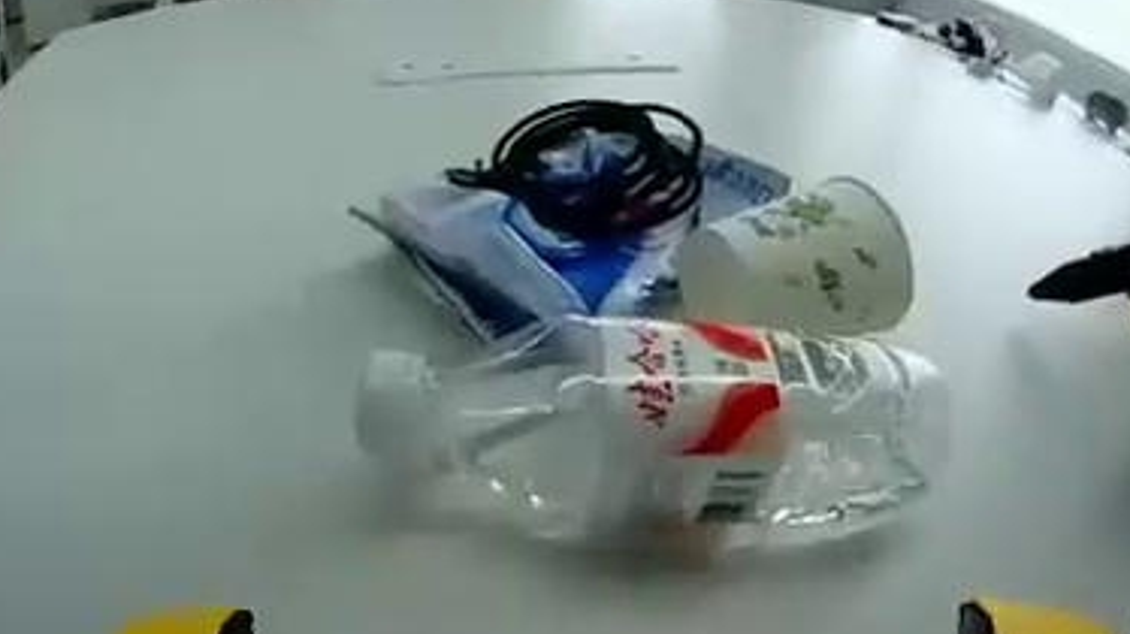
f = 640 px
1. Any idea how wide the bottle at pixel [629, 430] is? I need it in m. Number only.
0.062
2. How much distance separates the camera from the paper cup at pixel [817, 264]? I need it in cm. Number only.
23.1
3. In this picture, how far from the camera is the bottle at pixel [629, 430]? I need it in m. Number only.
0.157
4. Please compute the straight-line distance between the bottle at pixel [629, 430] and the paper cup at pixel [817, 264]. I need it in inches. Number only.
4.6
